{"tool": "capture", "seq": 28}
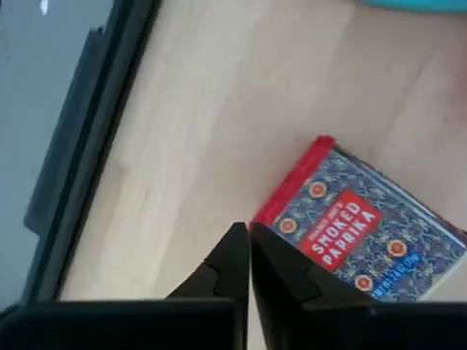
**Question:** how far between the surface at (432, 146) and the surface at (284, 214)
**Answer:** 9.5 centimetres

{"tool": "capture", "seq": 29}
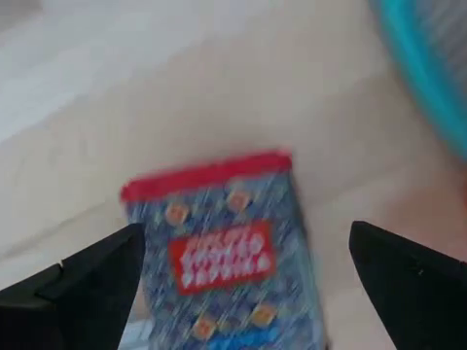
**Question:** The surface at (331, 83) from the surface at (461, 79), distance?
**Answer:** 5.7 centimetres

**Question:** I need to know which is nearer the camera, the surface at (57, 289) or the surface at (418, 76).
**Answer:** the surface at (57, 289)

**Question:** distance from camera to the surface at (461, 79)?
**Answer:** 14.8 centimetres

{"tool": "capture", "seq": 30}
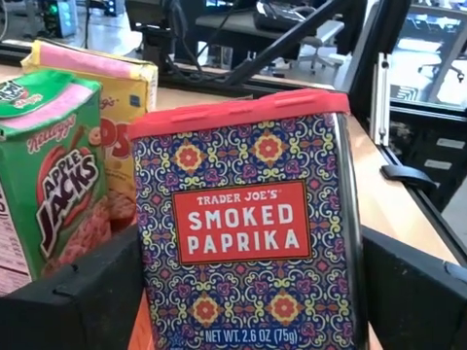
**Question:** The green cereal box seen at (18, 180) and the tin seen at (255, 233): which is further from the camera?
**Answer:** the green cereal box

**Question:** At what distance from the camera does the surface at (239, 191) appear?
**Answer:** 8.5 centimetres

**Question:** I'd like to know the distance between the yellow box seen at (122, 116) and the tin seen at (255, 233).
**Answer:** 14.5 centimetres

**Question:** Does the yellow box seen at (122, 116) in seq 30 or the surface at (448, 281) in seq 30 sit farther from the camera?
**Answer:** the yellow box seen at (122, 116) in seq 30

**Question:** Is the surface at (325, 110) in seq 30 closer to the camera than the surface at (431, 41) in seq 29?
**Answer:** yes

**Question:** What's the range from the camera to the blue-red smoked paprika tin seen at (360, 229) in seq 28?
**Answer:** 15.1 centimetres

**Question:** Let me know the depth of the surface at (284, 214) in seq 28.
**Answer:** 16.1 centimetres

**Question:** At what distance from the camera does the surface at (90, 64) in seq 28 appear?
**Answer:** 19.4 centimetres

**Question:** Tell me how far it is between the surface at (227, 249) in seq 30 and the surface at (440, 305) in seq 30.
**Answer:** 4.9 centimetres

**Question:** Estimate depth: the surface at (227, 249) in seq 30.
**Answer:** 8.5 centimetres

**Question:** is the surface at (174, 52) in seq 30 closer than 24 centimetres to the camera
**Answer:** no

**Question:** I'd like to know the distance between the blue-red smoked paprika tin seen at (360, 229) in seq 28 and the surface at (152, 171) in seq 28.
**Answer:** 13.4 centimetres

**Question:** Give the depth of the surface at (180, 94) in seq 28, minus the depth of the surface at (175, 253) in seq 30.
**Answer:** 11.7 centimetres

